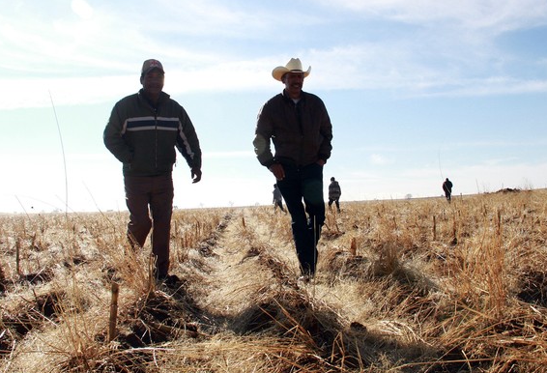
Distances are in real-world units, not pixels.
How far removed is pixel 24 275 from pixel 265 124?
3024mm

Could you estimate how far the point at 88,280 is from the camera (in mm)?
4320

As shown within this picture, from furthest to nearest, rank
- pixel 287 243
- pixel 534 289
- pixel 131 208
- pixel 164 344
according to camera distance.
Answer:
pixel 287 243 > pixel 131 208 > pixel 534 289 > pixel 164 344

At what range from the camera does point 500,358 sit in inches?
84.9

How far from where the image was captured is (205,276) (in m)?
5.22

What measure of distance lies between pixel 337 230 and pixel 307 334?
21.0ft

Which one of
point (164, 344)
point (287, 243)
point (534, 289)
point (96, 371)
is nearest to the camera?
point (96, 371)

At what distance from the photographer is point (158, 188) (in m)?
4.82

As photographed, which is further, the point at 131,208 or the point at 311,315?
the point at 131,208

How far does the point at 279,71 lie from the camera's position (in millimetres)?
4881

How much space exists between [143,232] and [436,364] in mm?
3299

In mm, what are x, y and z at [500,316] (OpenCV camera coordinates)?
(1250, 716, 2575)

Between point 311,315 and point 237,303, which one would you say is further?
point 237,303

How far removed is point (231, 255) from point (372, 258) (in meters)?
3.23

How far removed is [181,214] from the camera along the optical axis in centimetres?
1982

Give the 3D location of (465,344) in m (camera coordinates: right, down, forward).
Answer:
(1.03, 0.85, 2.50)

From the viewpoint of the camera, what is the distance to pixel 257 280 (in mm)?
4045

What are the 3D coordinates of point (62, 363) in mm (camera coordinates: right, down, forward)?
(-990, 830, 2157)

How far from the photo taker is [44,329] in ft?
9.57

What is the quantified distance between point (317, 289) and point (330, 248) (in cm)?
186

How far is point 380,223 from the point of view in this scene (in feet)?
23.5

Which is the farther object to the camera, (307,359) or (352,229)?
(352,229)

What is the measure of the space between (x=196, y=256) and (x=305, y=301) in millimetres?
3707
